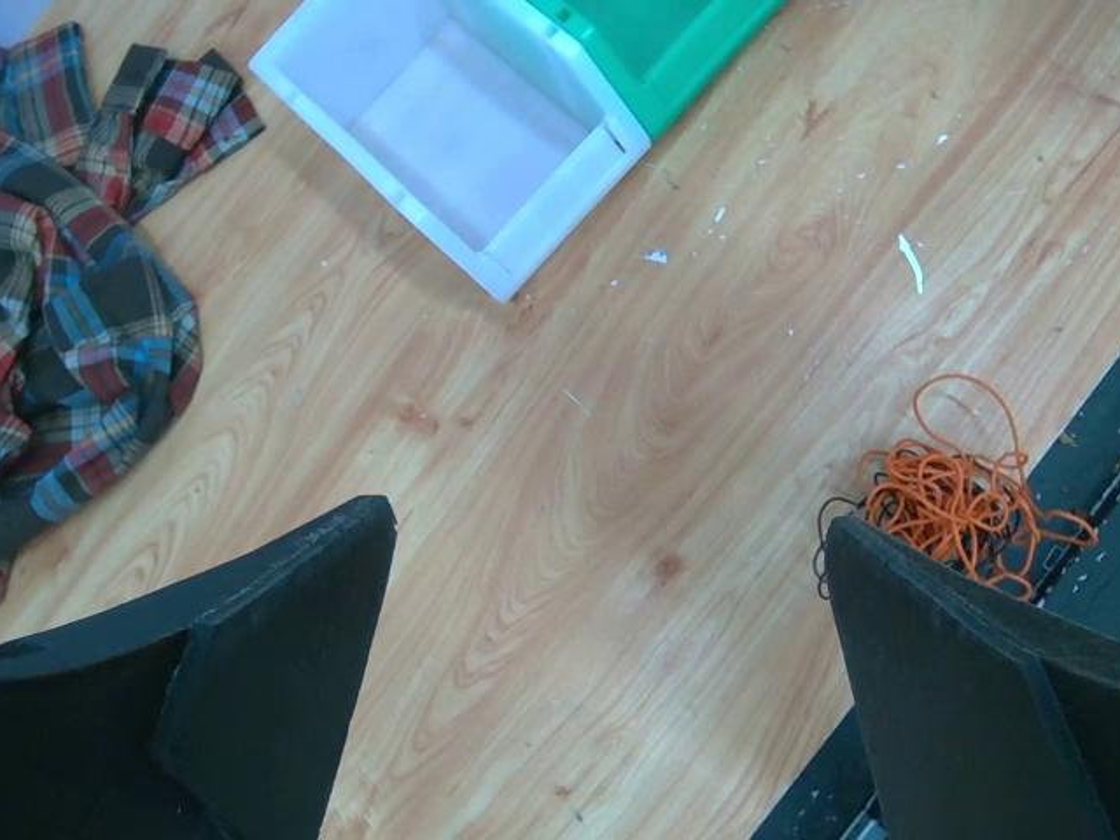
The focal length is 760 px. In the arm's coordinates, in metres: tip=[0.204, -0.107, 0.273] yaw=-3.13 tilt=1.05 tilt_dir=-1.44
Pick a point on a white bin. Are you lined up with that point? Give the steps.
White bin: pixel (450, 132)
Going straight down, the gripper lands at: (712, 542)
Offset right in the picture ≈ -0.156 m
Offset up in the picture ≈ 0.244 m
Picture right, in the arm's axes = (cos(yaw), sin(yaw)) = (cos(-3.13), sin(-3.13)) = (-1.000, -0.012)
Picture up, in the arm's axes = (-sin(yaw), cos(yaw)) = (0.012, -1.000)
Move = offset right × picture right + offset up × picture up = -0.156 × (-1.000, -0.012) + 0.244 × (0.012, -1.000) = (0.159, -0.242) m
New position = tip + move = (0.204, -0.107) + (0.159, -0.242) = (0.363, -0.349) m
Distance to move = √(0.159² + (-0.242)²) = 0.290 m
Lined up (within 0.02 m)? 0.290 ≥ 0.02, so no
